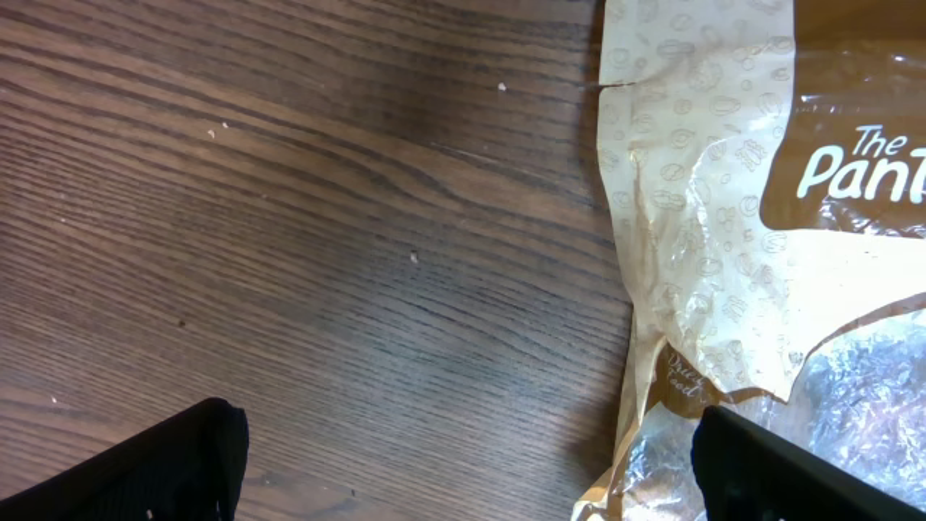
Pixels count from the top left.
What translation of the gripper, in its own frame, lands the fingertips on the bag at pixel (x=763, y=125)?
Right by 7.2cm, up by 5.3cm and forward by 4.4cm
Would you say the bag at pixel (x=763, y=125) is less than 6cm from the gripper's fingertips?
No
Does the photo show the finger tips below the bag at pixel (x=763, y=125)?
Yes
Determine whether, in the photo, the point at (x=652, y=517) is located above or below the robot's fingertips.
Below
